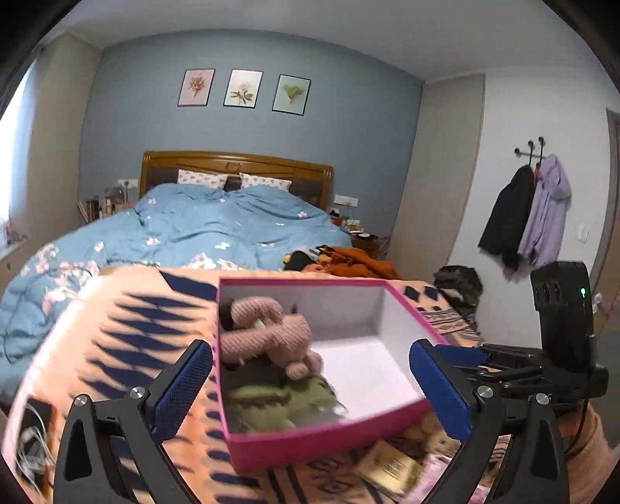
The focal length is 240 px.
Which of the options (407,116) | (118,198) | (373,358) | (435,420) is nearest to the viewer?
(435,420)

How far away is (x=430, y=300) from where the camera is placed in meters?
0.61

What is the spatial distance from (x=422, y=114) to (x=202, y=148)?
7.154 ft

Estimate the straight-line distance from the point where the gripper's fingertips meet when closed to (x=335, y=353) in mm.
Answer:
266

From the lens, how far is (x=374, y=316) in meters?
0.45

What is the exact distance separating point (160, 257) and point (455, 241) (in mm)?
1945

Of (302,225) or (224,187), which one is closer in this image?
(302,225)

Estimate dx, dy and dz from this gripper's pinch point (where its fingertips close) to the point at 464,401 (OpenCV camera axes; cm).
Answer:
(5.0, 0.7, -7.2)

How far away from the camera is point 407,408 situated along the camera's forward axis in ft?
0.62

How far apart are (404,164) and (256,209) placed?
1629 millimetres

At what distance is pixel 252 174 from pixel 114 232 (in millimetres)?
1291

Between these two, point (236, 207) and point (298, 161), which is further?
point (298, 161)

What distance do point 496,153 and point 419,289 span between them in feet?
4.90

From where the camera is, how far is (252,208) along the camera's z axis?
1.54 meters

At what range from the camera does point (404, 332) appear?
0.37 metres

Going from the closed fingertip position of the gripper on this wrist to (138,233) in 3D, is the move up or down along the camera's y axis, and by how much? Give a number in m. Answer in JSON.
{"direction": "up", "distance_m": 0.234}

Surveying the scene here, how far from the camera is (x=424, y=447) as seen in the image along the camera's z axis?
0.23 meters

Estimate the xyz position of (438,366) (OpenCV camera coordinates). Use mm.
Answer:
(50, 37, 80)

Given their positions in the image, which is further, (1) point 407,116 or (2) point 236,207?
(1) point 407,116

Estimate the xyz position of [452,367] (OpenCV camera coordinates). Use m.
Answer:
(0.056, 0.037, 0.077)

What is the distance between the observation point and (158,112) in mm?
1433

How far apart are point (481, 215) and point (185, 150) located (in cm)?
247.0

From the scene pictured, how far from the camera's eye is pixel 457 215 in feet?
5.35

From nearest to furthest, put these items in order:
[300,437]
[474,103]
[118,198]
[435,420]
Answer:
[300,437] → [435,420] → [474,103] → [118,198]

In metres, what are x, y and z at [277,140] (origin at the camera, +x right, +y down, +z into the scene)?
(-0.305, -1.169, 1.845)

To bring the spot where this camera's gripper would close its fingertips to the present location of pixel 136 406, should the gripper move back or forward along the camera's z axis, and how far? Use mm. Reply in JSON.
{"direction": "back", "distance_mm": 79}

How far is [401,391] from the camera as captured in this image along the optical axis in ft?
1.06
